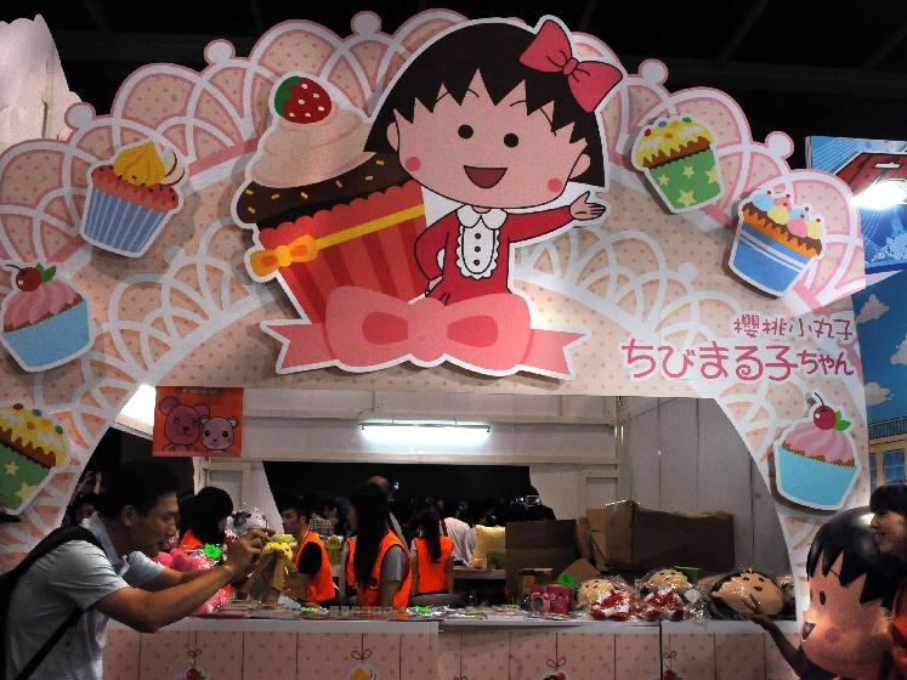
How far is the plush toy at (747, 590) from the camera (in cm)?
464.1
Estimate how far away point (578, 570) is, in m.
5.504
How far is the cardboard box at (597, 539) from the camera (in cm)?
560.2
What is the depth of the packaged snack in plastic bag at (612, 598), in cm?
467.2
